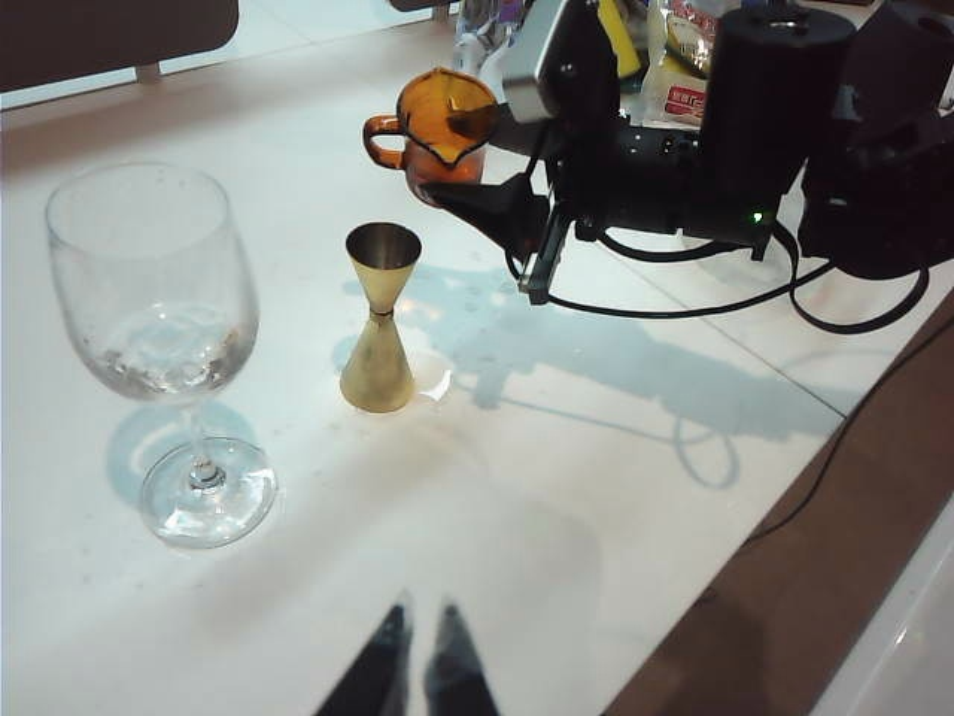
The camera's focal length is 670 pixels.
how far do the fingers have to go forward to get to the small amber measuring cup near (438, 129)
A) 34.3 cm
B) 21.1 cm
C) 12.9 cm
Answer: A)
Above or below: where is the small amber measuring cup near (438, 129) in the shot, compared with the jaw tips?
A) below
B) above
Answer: B)
